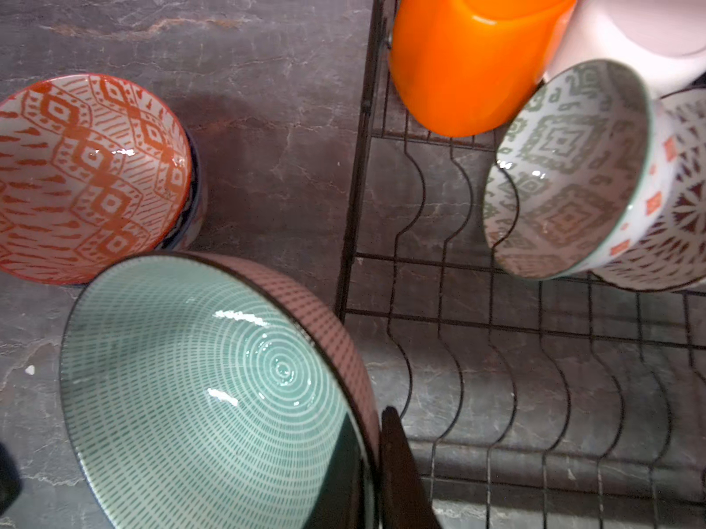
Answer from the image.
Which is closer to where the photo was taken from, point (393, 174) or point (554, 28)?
Point (554, 28) is the nearer one.
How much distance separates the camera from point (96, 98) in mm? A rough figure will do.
Maybe 189 mm.
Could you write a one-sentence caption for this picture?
Colorful patterned bowls sit on a dark stone-look counter and in a black wire dish rack.
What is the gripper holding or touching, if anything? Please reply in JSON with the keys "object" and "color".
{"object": "bowl", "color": "pale green inside, brownish pink outside"}
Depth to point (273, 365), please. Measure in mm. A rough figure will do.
Close to 132 mm.
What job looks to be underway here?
Moving bowls to or from a dish rack
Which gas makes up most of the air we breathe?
Nitrogen
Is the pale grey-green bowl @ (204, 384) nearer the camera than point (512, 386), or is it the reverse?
That's the pale grey-green bowl @ (204, 384).
